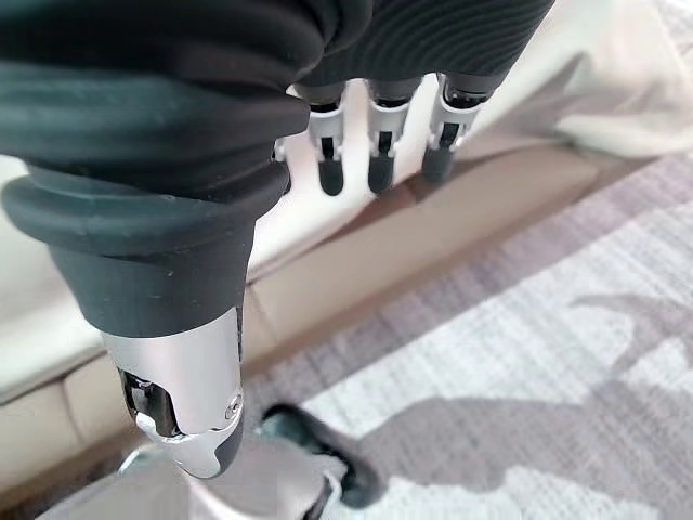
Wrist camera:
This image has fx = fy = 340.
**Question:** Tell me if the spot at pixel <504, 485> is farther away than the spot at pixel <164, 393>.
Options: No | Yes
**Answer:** Yes

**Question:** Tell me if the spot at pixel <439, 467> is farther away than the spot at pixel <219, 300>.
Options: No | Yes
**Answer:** Yes

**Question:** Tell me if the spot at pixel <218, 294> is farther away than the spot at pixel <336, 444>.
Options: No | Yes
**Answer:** No

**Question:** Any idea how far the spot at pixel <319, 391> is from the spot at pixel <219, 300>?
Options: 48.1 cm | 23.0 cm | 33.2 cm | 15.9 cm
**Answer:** 48.1 cm

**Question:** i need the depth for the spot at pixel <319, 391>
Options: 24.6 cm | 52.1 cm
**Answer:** 52.1 cm

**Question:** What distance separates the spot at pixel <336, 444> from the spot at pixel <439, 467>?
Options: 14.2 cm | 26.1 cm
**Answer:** 14.2 cm

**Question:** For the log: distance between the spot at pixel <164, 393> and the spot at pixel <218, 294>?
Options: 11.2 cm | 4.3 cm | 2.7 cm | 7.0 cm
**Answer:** 2.7 cm

